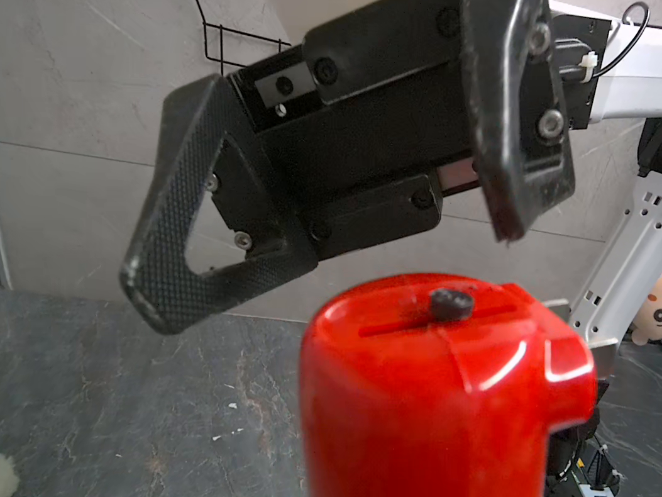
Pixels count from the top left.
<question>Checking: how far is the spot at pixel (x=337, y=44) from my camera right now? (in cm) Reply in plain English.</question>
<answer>The spot at pixel (x=337, y=44) sits 13cm from the camera.</answer>
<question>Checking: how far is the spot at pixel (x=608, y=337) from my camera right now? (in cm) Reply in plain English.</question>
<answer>The spot at pixel (x=608, y=337) sits 36cm from the camera.</answer>
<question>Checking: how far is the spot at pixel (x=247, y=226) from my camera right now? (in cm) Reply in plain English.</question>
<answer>The spot at pixel (x=247, y=226) sits 16cm from the camera.</answer>
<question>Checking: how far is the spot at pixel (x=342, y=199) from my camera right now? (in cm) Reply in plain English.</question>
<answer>The spot at pixel (x=342, y=199) sits 15cm from the camera.</answer>
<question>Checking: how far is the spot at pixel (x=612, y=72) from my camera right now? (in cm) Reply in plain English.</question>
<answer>The spot at pixel (x=612, y=72) sits 26cm from the camera.</answer>
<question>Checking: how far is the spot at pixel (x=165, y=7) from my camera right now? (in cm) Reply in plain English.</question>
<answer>The spot at pixel (x=165, y=7) sits 65cm from the camera.</answer>
